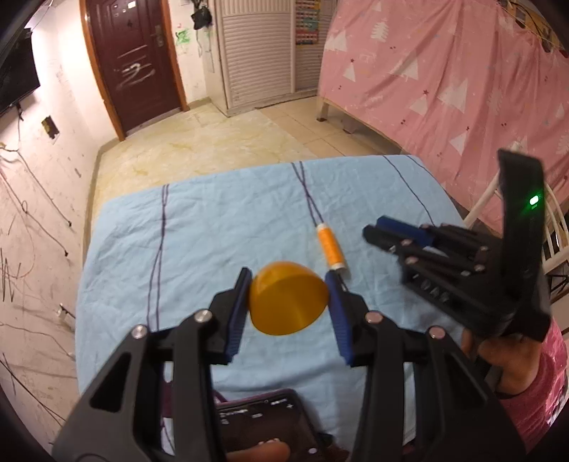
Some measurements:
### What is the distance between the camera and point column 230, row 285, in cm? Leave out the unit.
22.1

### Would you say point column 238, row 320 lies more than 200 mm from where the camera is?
no

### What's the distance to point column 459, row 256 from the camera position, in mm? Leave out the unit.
151

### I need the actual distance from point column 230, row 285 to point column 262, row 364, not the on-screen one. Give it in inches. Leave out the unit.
3.5

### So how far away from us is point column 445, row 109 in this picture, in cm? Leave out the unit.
92.3

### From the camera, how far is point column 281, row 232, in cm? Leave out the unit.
26.2

